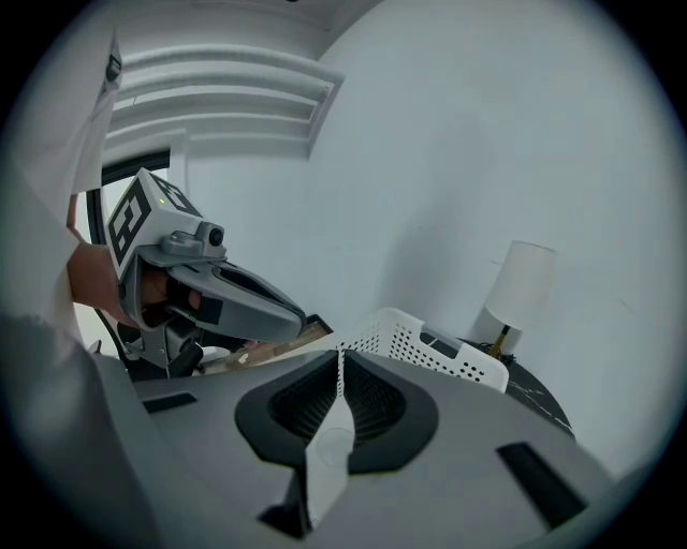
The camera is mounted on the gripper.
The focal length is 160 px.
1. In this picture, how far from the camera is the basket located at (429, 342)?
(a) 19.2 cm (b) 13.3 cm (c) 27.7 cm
(c) 27.7 cm
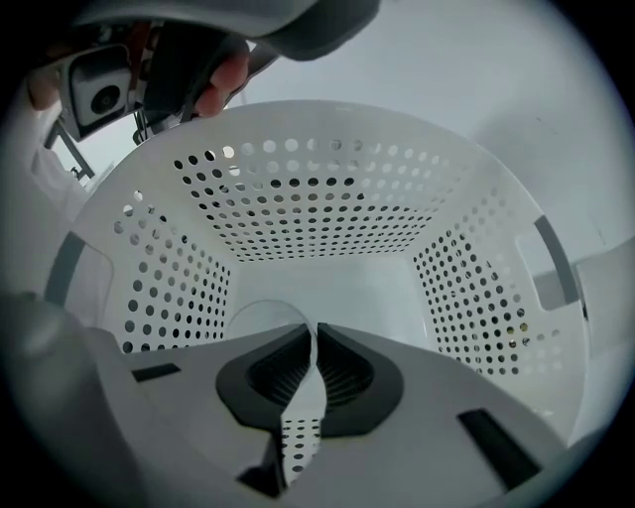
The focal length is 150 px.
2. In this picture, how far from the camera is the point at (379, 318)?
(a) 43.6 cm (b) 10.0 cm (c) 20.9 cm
(c) 20.9 cm
